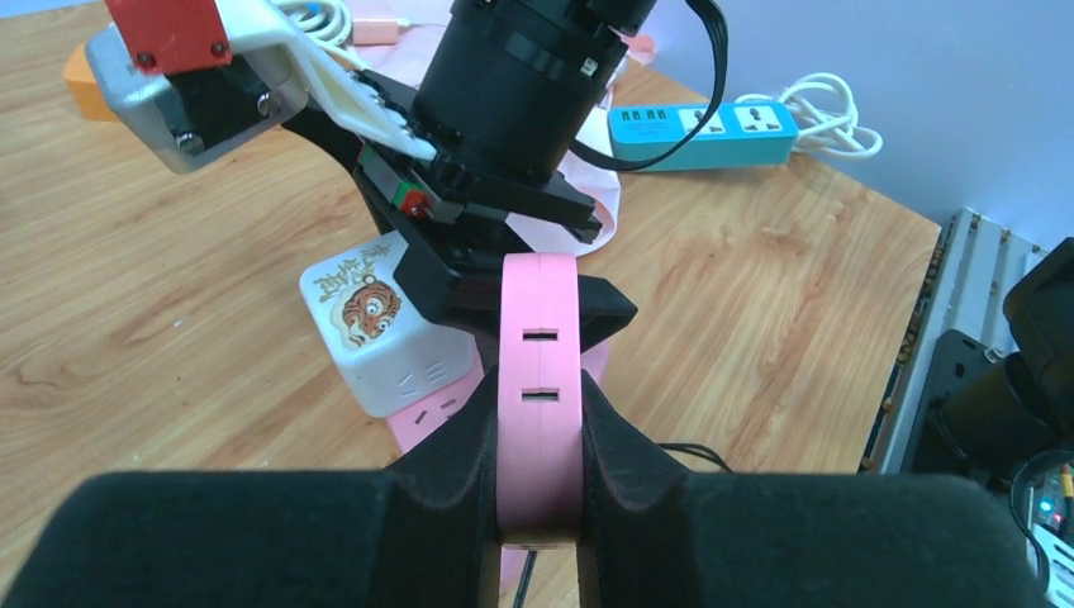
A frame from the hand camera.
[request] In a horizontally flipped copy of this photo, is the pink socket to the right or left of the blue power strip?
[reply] right
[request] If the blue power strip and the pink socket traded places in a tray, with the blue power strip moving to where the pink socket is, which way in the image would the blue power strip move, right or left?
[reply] left
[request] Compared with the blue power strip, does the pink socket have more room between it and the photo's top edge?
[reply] yes
